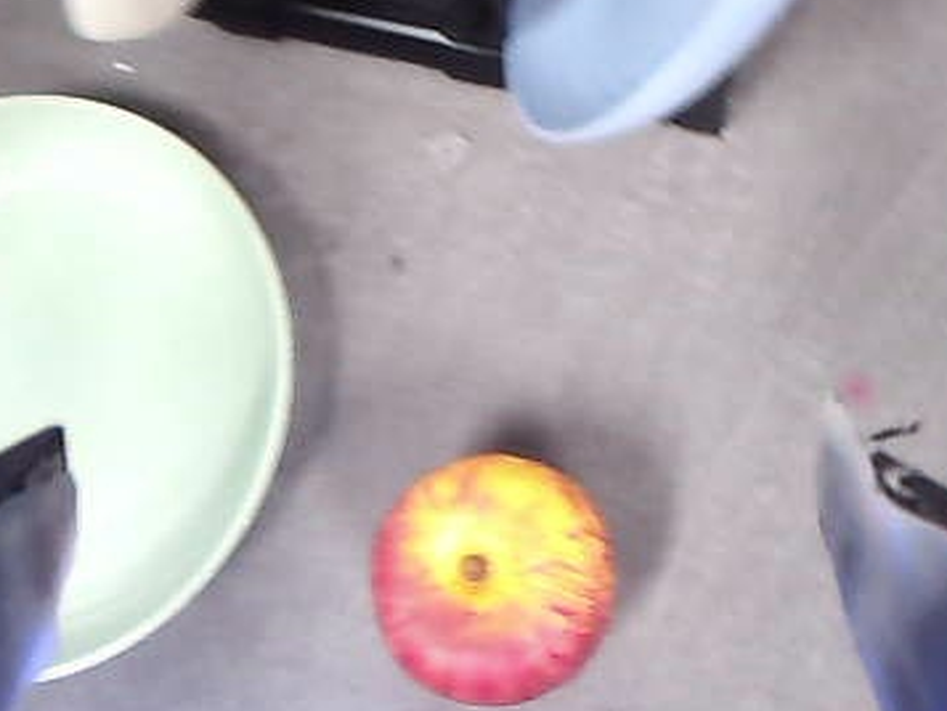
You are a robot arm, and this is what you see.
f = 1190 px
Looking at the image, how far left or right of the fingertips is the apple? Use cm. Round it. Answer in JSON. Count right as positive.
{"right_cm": 1}
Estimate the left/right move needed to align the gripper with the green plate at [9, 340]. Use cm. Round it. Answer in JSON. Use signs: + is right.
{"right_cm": -16}
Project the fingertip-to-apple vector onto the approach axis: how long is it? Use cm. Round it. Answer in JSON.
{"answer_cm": 16}
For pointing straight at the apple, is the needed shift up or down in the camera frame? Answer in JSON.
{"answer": "down"}
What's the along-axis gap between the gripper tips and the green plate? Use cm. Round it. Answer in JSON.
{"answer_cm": 27}
